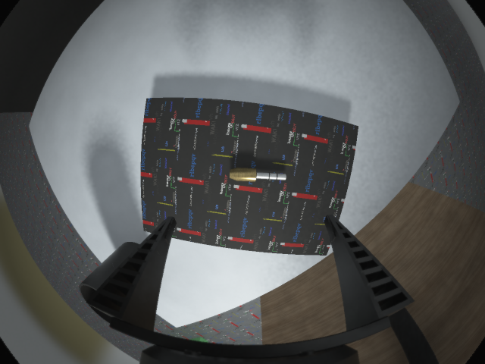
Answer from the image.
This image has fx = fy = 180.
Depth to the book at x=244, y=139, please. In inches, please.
It's about 6.7 inches away.

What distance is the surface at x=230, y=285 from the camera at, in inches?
Somewhere near 9.4 inches.

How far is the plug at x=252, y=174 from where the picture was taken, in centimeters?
About 16.6 centimeters.

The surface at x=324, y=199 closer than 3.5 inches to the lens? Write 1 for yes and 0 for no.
0

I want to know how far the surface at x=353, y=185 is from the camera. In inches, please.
I'd say 7.8 inches.

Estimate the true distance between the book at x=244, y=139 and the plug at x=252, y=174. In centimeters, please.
Straight line: 3.6 centimeters.

